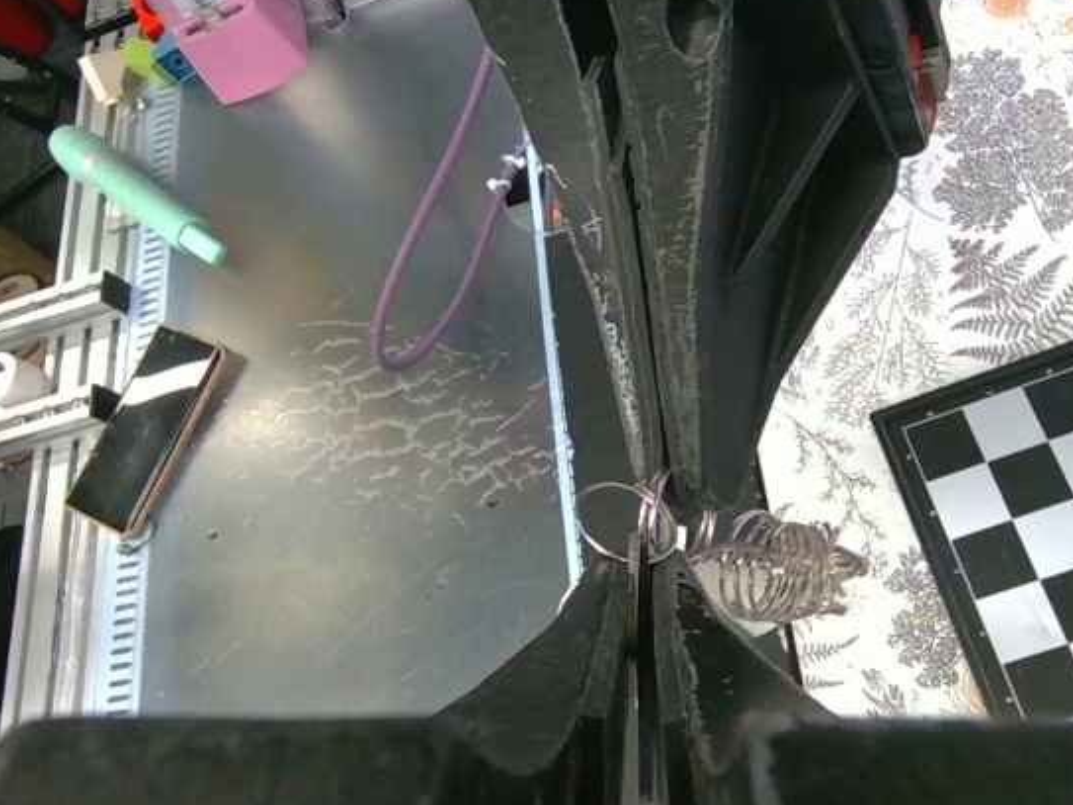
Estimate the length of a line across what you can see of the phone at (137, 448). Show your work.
Actual span ≈ 15.8 cm
Opposite edges: (101, 523), (192, 339)
Span in pixels = sqrt((192 - 101)^2 + (523 - 339)^2) = 205 px
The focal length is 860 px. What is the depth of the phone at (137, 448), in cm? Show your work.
Depth = focal length * actual span / span in pixels = 860 * 15.8 / 205 = 66.3 cm
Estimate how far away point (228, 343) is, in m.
0.686
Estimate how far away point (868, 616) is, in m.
0.495
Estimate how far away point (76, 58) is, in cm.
214.9
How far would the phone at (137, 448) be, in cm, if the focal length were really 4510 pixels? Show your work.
Depth = focal length * actual span / span in pixels = 4510 * 15.8 / 205 = 347.6 cm
